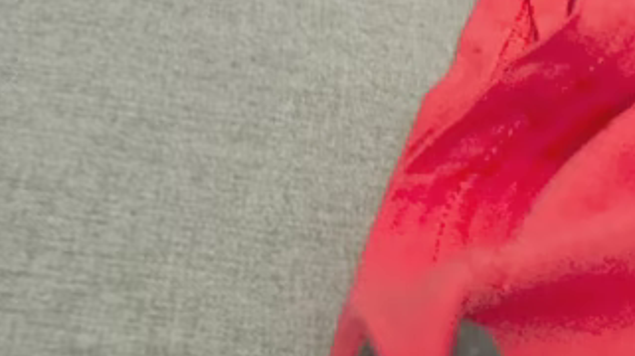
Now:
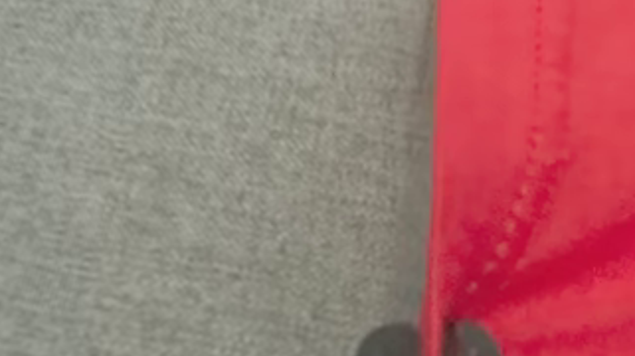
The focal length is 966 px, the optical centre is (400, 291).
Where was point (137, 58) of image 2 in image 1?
out of view
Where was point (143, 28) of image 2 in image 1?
out of view
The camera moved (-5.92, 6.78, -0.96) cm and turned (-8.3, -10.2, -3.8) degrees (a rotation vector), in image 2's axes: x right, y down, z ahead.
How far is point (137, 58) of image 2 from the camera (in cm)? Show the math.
In image 1: out of view, so can't triangulate
Depth ≈ 13.7 cm
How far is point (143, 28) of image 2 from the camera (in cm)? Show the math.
In image 1: out of view, so can't triangulate
Depth ≈ 14.0 cm
